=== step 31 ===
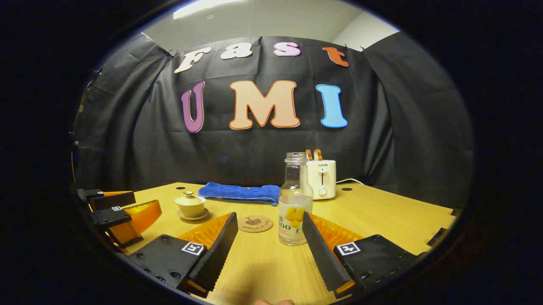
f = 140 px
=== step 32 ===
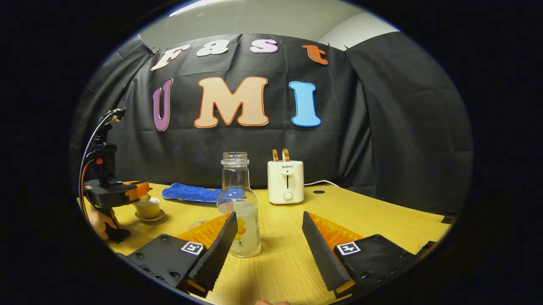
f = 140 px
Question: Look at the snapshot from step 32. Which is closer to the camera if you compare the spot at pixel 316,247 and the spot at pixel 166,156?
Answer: The spot at pixel 316,247

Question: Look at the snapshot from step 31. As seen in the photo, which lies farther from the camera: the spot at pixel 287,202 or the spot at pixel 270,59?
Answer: The spot at pixel 270,59

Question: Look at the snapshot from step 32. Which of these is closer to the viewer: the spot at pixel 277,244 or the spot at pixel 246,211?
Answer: The spot at pixel 246,211

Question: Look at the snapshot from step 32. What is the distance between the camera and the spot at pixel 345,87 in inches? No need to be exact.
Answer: 28 inches

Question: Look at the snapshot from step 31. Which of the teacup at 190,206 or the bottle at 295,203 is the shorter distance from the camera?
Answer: The bottle

